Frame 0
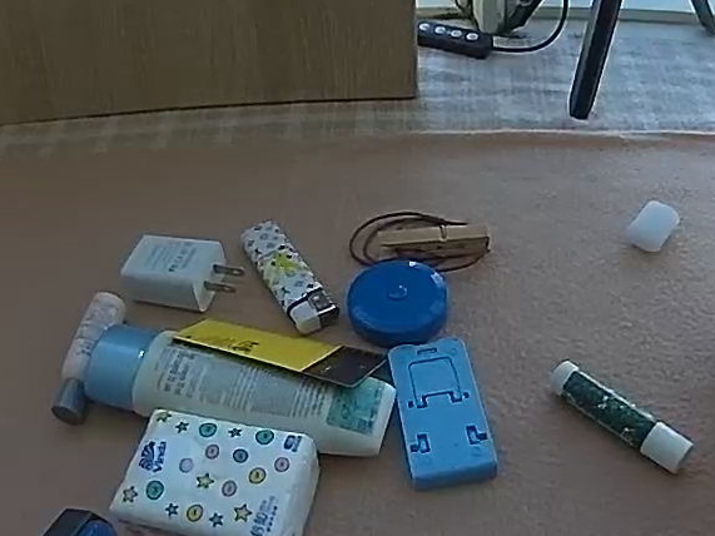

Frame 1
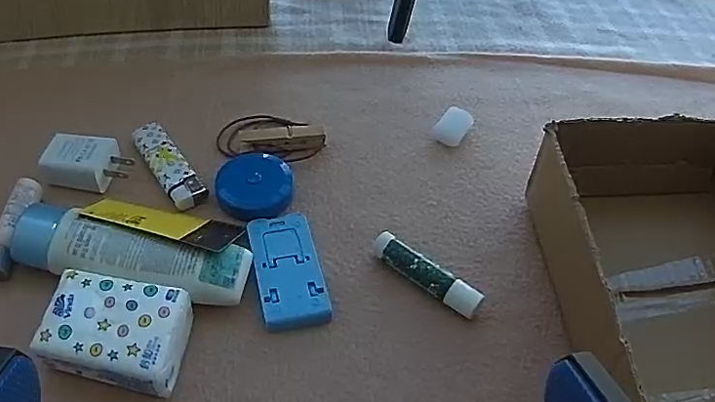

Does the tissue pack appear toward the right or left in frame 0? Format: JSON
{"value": "left"}
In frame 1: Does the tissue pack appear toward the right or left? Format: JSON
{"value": "left"}
